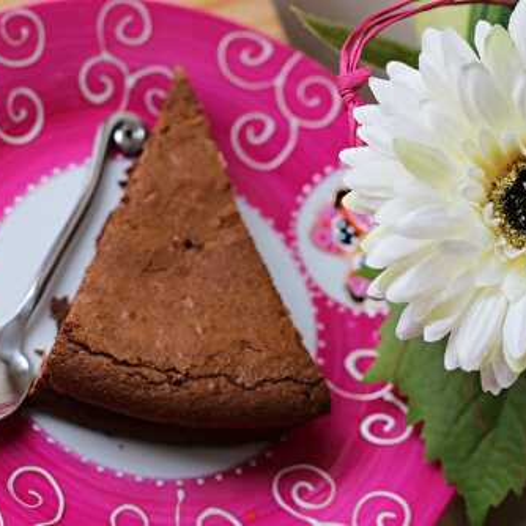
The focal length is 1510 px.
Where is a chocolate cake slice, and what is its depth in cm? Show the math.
Location: (183, 301)
Endpoints: (177, 77), (205, 427)
Span in the image = sqrt((205 - 177)**2 + (427 - 77)**2) = 351 px
Actual span ~ 11.3 cm
Distance from the camera = focal length * actual span / span in the image = 1510 * 11.3 / 351 = 48.6 cm
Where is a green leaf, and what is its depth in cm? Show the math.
Location: (370, 51)
Endpoints: (292, 8), (418, 63)
Span in the image = sqrt((418 - 292)**2 + (63 - 8)**2) = 137 px
Actual span ~ 4.2 cm
Distance from the camera = focal length * actual span / span in the image = 1510 * 4.2 / 137 = 46.3 cm
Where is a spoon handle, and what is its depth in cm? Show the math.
Location: (73, 218)
Endpoints: (22, 325), (123, 112)
Span in the image = sqrt((123 - 22)**2 + (325 - 112)**2) = 236 px
Actual span ~ 7.8 cm
Distance from the camera = focal length * actual span / span in the image = 1510 * 7.8 / 236 = 49.9 cm
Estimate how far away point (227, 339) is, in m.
0.485
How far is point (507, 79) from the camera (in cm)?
39.1
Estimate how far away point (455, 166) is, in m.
0.395
